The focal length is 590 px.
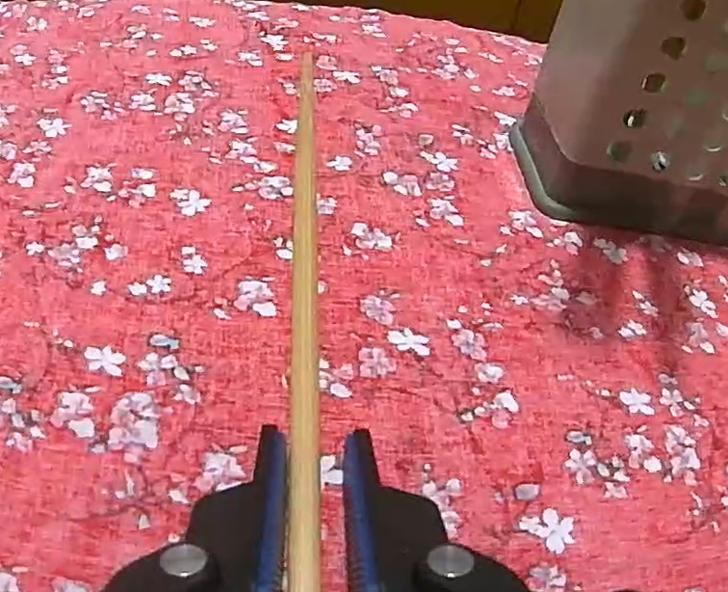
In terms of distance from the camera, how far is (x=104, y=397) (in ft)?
0.421

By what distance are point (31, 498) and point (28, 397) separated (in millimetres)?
26

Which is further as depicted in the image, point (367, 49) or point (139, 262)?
point (367, 49)

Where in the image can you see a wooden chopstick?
(304,294)

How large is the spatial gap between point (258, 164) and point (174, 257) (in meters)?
0.049

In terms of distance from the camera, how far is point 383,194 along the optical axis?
0.631 feet

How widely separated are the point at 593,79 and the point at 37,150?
18.8 centimetres

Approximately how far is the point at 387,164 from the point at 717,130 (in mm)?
120

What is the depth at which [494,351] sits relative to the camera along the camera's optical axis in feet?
0.519

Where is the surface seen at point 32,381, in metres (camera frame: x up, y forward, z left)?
(-0.021, 0.127, 0.080)

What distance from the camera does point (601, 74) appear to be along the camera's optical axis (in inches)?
6.45

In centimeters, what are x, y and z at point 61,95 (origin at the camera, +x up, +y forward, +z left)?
(8.0, 20.2, 11.8)

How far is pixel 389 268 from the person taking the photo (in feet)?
0.561

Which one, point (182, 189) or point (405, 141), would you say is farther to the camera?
point (405, 141)

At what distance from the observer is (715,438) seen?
150mm

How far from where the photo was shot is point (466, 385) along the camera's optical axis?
5.88 inches

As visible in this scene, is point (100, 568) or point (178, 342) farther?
point (178, 342)

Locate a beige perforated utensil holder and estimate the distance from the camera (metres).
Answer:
(716, 82), 0.158 metres

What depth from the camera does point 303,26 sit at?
0.266m
